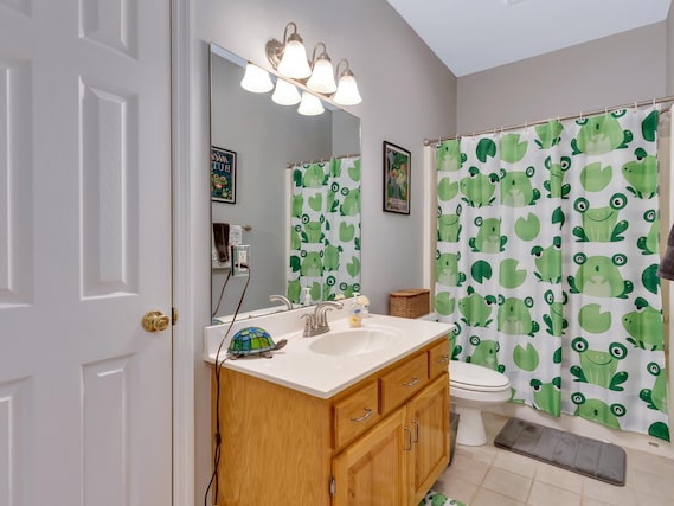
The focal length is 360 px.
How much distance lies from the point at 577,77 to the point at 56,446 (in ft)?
11.6

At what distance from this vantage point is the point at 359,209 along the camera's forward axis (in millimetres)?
2004

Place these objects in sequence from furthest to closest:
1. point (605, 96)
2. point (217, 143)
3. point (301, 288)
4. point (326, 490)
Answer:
point (605, 96) → point (301, 288) → point (217, 143) → point (326, 490)

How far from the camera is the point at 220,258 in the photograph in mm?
1327

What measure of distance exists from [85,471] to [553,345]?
233cm

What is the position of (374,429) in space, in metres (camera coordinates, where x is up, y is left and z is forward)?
(-0.59, -0.13, 1.20)

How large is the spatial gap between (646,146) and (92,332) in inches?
105

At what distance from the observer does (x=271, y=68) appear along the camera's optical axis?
1.51 meters

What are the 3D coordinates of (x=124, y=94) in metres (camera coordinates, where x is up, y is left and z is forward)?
(0.47, 0.63, 1.10)

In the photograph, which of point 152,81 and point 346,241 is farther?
point 346,241

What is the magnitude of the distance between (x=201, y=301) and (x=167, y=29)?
0.90m

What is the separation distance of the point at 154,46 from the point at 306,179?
76cm

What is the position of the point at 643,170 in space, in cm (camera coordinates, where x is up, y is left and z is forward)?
(46, -170, 192)

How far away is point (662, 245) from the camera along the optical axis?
2095mm

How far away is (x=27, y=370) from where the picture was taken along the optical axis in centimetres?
92

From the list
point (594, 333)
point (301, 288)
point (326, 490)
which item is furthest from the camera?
point (594, 333)

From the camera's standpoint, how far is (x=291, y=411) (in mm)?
1073

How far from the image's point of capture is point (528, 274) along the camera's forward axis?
226 cm

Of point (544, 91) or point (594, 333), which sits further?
point (544, 91)

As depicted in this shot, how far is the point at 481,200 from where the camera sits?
8.00ft

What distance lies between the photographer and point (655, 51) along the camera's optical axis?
2.35m

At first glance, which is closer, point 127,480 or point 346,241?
point 127,480

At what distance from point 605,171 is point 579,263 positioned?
21.7 inches
